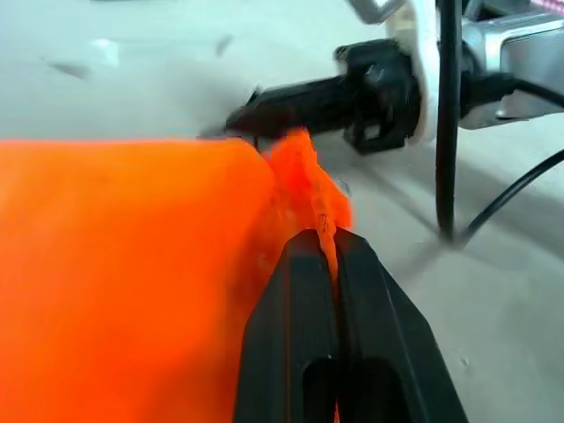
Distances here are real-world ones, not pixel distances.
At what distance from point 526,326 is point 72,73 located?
311 millimetres

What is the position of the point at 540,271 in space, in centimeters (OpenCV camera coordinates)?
(14.0, 3.2, 20.0)

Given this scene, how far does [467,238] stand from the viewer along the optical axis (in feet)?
0.68

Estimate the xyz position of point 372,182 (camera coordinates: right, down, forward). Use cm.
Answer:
(5.6, -1.8, 23.3)

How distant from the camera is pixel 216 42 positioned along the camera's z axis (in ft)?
1.15

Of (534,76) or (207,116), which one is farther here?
(207,116)

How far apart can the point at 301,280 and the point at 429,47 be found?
152 millimetres

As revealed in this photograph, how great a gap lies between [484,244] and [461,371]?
0.284 ft

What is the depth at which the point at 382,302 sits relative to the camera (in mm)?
65

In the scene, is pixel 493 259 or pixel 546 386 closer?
pixel 546 386

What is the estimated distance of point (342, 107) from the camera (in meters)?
0.19

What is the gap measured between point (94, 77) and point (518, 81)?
264mm

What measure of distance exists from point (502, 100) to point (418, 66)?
0.187ft

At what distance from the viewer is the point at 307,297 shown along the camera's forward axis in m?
0.07

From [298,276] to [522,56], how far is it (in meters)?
0.19

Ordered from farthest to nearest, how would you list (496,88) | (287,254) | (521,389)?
(496,88), (521,389), (287,254)

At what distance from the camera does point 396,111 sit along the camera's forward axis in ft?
0.60

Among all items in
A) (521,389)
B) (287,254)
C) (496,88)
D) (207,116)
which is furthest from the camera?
(207,116)

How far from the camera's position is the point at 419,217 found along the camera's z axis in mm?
215

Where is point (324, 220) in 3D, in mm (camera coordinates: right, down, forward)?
(10, 2, 86)

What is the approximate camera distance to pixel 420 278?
0.18 meters

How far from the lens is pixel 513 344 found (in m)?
0.16

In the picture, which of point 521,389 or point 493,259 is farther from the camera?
point 493,259
